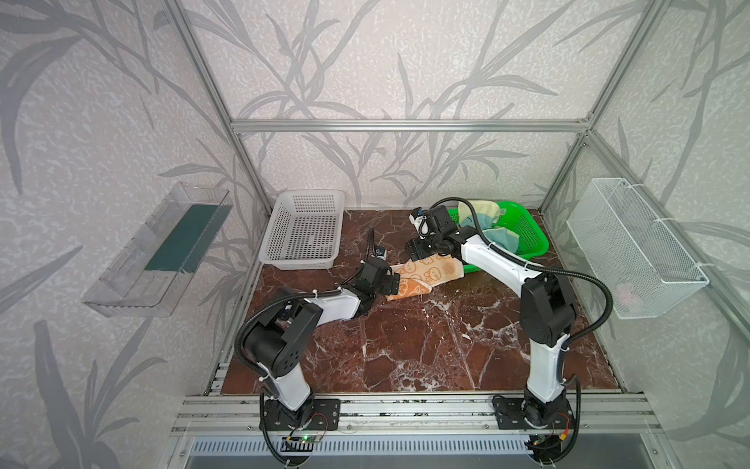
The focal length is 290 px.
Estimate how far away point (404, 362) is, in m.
0.840
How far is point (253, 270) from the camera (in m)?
1.083
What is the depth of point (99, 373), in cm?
56.2
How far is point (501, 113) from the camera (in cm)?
96.4
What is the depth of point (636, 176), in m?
0.813
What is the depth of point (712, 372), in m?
0.620
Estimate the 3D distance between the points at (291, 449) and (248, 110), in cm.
100.0
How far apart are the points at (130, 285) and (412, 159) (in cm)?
89.3
